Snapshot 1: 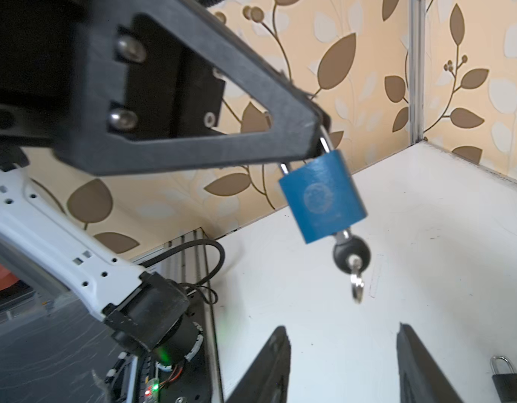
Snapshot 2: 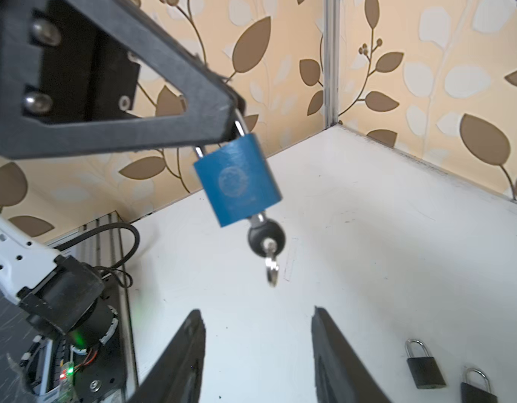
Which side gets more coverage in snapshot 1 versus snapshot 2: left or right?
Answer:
left
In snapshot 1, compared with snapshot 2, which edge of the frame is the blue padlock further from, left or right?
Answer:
left
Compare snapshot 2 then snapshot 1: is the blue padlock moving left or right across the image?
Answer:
right
